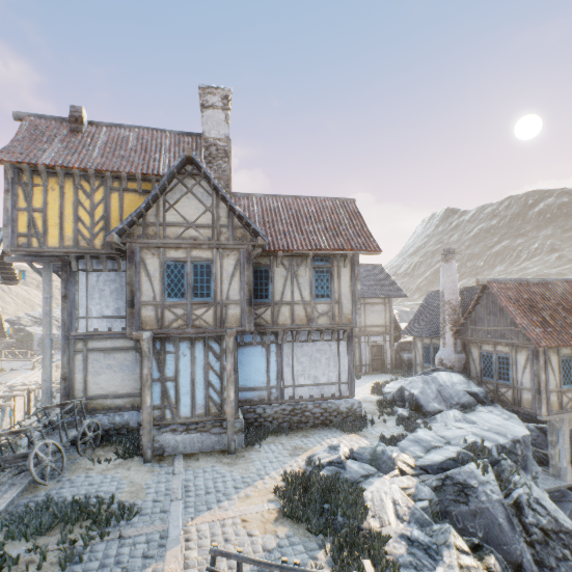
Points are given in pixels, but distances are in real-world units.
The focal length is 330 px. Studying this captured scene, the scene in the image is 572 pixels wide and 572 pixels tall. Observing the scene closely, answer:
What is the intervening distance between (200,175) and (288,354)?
745 centimetres

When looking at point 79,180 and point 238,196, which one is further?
point 238,196

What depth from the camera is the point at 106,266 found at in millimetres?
12620

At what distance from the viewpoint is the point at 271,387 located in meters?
13.1

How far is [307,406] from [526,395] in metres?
9.85

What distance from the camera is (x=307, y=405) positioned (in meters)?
13.2

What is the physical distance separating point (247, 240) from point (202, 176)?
2.59 meters

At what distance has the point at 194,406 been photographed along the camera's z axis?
1098 centimetres

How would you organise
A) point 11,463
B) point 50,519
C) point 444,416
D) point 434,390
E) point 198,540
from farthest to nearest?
point 434,390 → point 444,416 → point 11,463 → point 50,519 → point 198,540

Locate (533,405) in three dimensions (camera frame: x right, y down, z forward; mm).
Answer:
(10674, 5184, 14225)

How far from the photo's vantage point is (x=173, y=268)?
11.1 m

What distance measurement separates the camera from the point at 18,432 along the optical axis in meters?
9.07

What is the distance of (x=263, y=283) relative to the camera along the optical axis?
1288 cm

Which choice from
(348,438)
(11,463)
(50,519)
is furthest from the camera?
(348,438)

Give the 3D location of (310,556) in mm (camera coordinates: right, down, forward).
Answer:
(462, 5048, 5928)

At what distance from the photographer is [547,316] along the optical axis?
50.1ft

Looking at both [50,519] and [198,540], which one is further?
[50,519]

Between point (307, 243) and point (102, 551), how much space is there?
10.7 m

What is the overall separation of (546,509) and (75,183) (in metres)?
18.0

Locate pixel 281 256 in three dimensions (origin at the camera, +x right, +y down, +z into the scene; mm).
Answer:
(-170, -1116, 13140)

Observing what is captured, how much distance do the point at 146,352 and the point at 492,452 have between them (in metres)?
11.4

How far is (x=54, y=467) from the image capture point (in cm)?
908

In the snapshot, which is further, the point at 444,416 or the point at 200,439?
the point at 444,416
